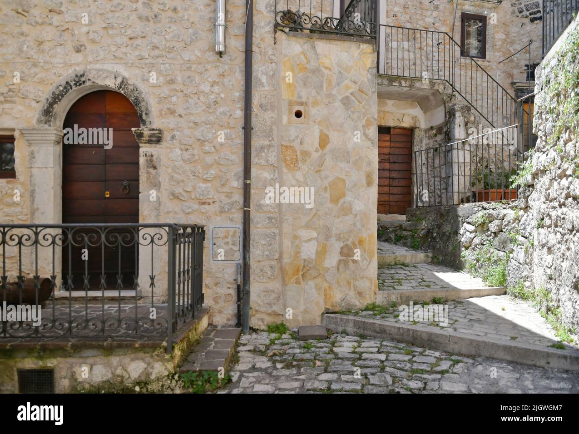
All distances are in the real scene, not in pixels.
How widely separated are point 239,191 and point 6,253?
2.90 m

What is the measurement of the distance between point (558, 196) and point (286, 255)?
2.98m

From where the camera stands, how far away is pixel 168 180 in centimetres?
487

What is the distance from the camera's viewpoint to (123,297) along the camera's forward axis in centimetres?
484

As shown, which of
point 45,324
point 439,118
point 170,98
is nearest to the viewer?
point 45,324

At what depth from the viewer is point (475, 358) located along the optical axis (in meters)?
3.84

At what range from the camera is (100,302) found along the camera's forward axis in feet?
15.7

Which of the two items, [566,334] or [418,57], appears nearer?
[566,334]

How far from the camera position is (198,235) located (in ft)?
14.3

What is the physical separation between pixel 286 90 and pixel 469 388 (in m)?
3.67

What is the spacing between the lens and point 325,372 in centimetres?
358

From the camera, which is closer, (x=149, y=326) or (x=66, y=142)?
(x=149, y=326)

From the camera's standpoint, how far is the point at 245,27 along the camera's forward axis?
4840mm

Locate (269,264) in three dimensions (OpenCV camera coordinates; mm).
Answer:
(-249, 578, 4902)

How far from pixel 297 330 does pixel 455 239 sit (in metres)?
3.31

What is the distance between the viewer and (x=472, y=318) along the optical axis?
4581 millimetres

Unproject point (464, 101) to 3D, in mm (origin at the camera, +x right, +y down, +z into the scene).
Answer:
(3838, -2527, 8842)

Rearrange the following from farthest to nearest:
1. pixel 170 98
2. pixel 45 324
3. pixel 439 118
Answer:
pixel 439 118 → pixel 170 98 → pixel 45 324

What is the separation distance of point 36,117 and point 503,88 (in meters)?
9.09

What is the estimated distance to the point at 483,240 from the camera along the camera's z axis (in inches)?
232

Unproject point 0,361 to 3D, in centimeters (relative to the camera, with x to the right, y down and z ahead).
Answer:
(-239, 120, 334)

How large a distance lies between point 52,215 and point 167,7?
286 cm

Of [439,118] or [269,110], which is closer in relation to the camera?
[269,110]
